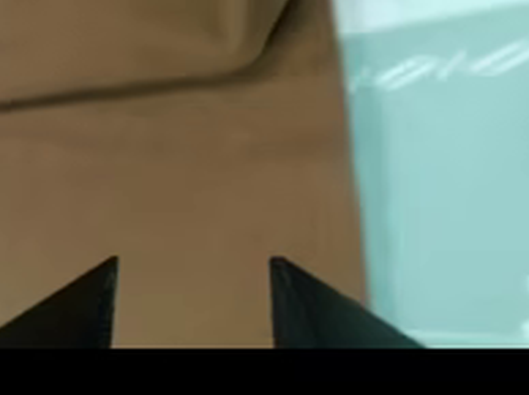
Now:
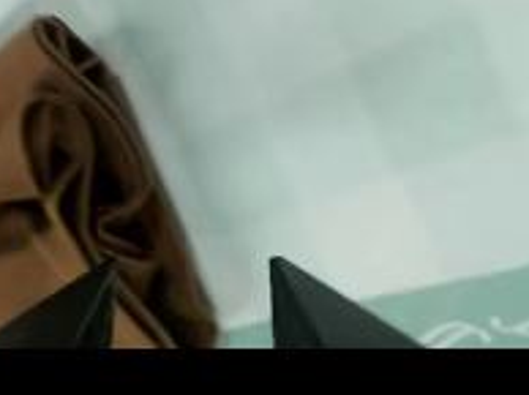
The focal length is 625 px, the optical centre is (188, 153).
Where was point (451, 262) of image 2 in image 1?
out of view
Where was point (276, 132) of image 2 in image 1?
out of view
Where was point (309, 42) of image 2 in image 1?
out of view
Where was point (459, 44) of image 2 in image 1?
out of view
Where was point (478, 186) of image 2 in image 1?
out of view
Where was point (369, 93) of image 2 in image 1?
out of view
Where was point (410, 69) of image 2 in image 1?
out of view
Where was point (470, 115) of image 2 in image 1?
out of view
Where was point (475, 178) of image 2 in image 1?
out of view
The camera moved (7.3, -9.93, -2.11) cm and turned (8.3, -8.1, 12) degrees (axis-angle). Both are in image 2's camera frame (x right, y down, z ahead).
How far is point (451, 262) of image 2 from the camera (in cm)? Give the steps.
Match in image 1: out of view, so can't triangulate
Depth ≈ 20.4 cm
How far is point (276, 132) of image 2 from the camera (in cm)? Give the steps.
Match in image 1: out of view, so can't triangulate
Depth ≈ 22.6 cm
